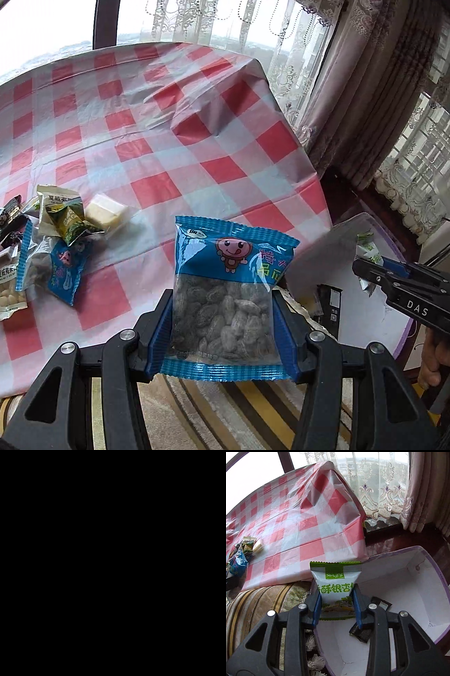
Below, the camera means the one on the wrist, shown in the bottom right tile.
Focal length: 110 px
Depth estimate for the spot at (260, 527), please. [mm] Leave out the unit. 362
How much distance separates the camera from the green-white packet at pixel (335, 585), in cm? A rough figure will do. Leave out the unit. 11
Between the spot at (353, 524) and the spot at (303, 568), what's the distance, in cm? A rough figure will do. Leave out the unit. 15
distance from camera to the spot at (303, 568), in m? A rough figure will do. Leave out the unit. 0.21
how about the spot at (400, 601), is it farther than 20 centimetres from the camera Yep.
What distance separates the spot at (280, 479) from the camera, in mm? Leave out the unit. 406
